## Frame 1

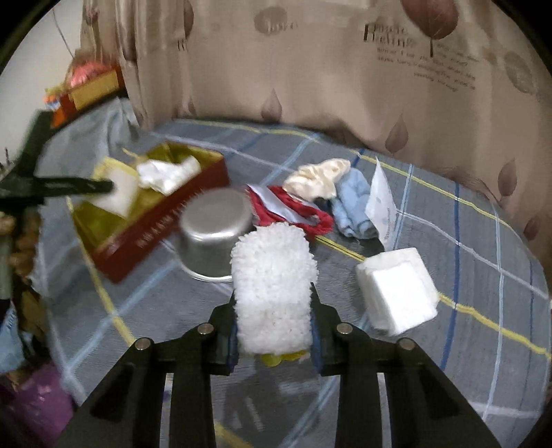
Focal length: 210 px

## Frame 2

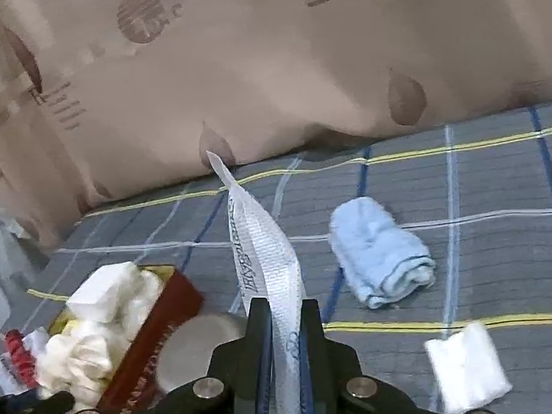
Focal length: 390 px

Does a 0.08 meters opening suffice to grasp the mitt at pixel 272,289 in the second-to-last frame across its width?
yep
